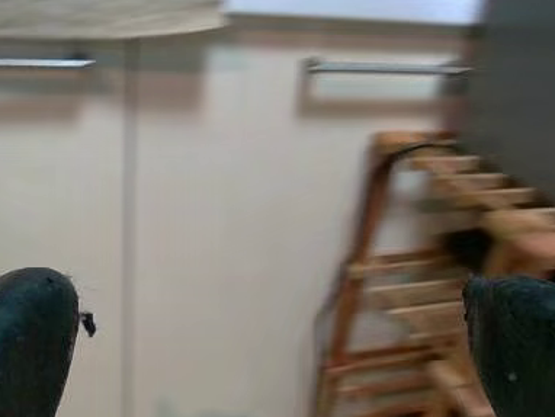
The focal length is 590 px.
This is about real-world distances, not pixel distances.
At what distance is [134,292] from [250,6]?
0.362 meters

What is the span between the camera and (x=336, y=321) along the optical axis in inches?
33.91

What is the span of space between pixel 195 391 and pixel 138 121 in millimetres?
424

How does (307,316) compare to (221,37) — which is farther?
(307,316)

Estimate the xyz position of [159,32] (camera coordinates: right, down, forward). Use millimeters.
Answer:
(-114, -169, 566)

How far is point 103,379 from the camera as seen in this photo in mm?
768

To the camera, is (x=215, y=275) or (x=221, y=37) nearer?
(x=221, y=37)

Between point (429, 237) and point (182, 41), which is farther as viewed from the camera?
point (429, 237)

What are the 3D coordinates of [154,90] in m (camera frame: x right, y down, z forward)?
(-0.128, -0.122, 0.610)

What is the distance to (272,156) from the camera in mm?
700

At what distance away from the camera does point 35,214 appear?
2.037 ft

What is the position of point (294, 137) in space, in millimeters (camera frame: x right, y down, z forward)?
(18, -83, 698)

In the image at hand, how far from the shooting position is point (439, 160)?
69.9 centimetres

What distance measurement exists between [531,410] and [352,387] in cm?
86.0

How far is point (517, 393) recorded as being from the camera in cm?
8.7

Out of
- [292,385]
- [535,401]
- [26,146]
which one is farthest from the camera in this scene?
[292,385]

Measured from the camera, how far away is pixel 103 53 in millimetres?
572

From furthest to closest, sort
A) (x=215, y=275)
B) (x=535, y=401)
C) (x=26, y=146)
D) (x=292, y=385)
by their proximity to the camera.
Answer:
(x=292, y=385) > (x=215, y=275) > (x=26, y=146) > (x=535, y=401)

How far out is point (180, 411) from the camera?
85.1 centimetres

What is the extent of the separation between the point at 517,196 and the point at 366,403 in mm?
445

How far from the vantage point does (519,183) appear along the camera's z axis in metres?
0.666

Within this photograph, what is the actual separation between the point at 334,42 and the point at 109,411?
1.873 ft

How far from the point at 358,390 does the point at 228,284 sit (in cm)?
28.1
